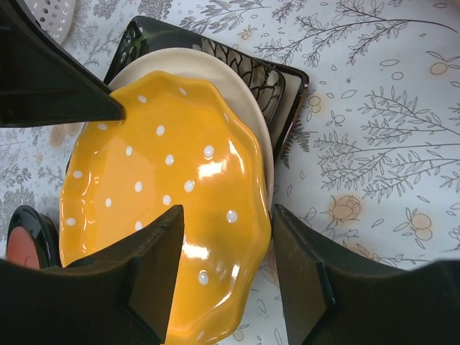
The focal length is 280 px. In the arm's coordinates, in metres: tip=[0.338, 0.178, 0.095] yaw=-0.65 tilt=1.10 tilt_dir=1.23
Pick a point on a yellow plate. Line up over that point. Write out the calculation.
Yellow plate: at (181, 149)
Where the gripper would land: (243, 212)
Error right in the picture ≈ -0.051 m
Error up in the picture ≈ 0.044 m
Picture right, in the arm's axes = (cos(yaw), sin(yaw)) = (cos(-0.65), sin(-0.65)) = (0.796, -0.605)
Picture up, in the arm's axes = (-sin(yaw), cos(yaw)) = (0.605, 0.796)
Move = error right × picture right + error up × picture up = -0.051 × (0.796, -0.605) + 0.044 × (0.605, 0.796) = (-0.014, 0.066) m
Goal = tip + move = (0.338, 0.178) + (-0.014, 0.066) = (0.324, 0.244) m
Distance to move = √((-0.014)² + 0.066²) = 0.067 m
Lined up before moving (within 0.02 m)? 0.067 ≥ 0.02, so no
